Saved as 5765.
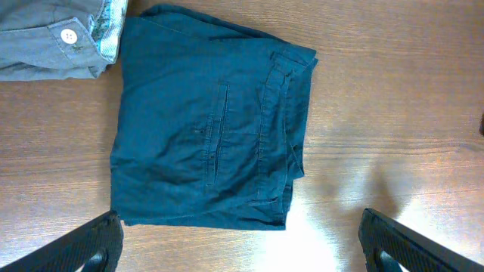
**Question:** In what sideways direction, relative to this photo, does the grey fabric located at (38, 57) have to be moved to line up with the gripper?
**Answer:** right

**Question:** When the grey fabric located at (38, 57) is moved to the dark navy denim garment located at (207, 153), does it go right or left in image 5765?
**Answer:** right

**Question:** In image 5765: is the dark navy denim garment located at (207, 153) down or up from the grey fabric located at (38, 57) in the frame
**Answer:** down

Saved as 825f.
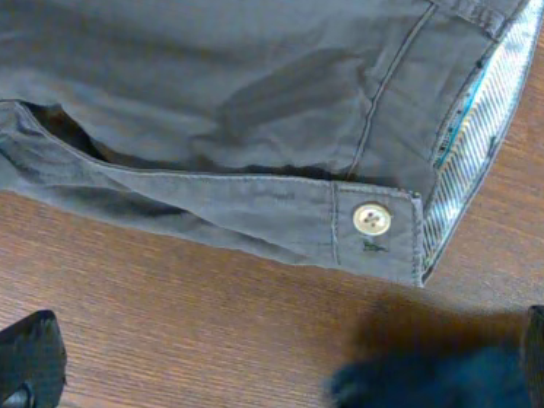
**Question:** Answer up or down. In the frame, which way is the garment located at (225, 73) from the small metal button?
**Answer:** up

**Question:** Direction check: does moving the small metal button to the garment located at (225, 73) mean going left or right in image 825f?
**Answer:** left

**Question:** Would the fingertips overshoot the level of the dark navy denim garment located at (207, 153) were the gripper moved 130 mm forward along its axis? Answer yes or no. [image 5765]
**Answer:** no

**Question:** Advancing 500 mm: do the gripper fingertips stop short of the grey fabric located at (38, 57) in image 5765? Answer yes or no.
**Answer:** no

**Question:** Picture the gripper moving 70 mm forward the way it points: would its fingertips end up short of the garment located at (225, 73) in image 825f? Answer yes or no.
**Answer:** yes

